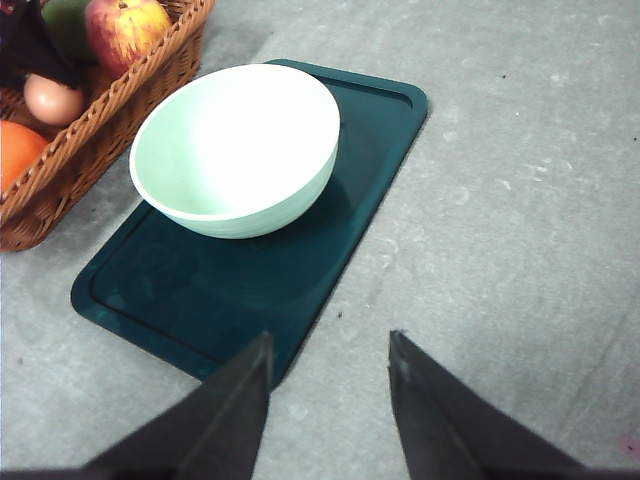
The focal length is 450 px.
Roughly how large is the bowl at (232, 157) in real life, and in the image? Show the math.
Actual size: about 13.1 cm
Edge pixels: (135, 137), (334, 162)
Apparent size = sqrt((334 - 135)^2 + (162 - 137)^2) = 201 px
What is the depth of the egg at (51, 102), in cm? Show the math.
Actual size: about 3.6 cm
Edge pixels: (44, 122), (58, 83)
Apparent size = sqrt((58 - 44)^2 + (122 - 83)^2) = 41 px
Distance = focal length * actual size / apparent size = 450 * 3.6 / 41 = 39.5 cm
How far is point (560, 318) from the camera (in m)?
0.255
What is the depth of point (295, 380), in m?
0.257
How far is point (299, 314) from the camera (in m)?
0.273
